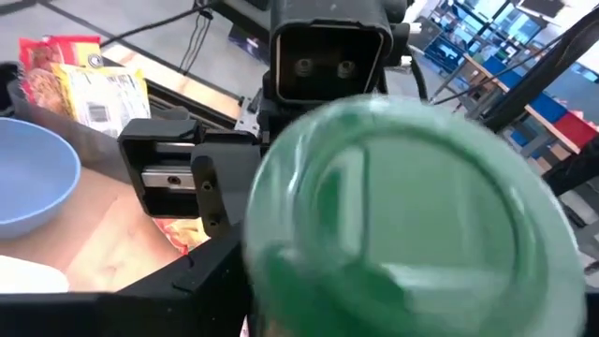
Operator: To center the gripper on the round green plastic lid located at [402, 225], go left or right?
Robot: right
